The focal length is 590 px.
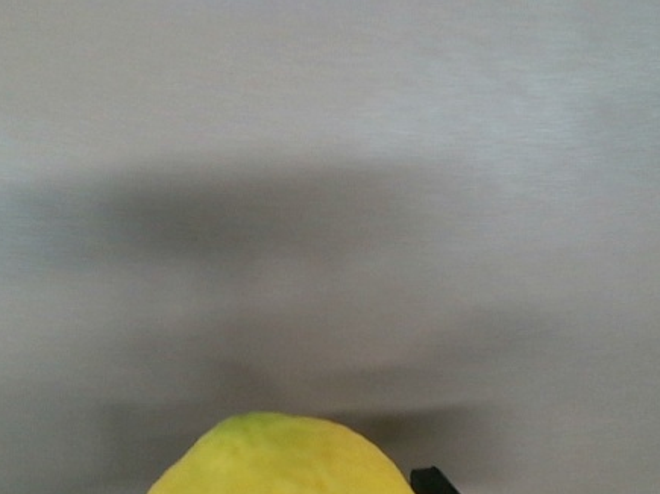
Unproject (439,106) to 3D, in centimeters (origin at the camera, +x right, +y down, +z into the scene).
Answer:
(3.2, -4.1, 17.4)

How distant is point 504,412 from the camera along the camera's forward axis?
7.25 inches

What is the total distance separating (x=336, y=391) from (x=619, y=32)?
0.449 ft

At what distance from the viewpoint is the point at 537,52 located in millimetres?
170

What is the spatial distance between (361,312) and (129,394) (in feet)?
0.265

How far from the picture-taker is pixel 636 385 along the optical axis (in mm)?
180

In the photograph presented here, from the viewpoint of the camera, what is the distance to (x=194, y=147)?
0.180m

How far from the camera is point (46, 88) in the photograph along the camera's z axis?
181mm

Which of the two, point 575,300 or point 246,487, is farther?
point 575,300

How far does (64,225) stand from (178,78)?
58 mm

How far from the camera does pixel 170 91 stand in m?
0.178

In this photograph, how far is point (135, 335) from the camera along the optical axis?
0.620 feet

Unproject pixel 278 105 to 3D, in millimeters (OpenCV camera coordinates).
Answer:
(-15, -42, 177)

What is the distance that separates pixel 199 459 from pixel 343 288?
0.254ft

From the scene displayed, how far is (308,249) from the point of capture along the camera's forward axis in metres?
0.182

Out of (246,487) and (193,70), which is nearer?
(246,487)

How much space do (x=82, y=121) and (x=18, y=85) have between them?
0.022 metres

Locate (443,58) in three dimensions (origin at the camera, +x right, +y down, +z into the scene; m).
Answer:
(0.033, -0.055, 0.172)

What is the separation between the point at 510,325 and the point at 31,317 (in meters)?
0.153

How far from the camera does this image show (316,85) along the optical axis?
175mm
